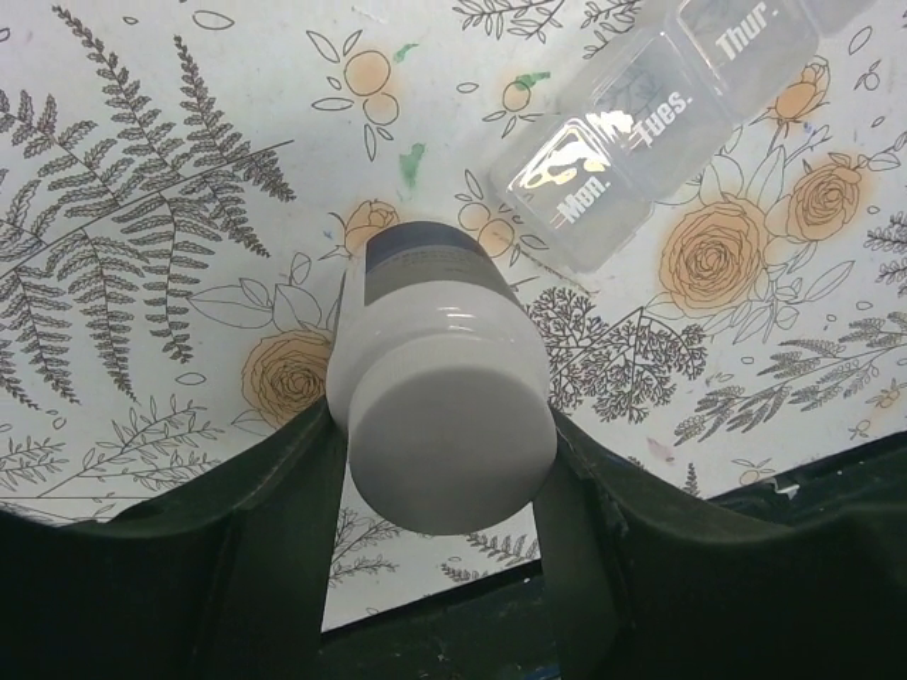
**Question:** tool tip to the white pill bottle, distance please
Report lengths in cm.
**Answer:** ~4.9 centimetres

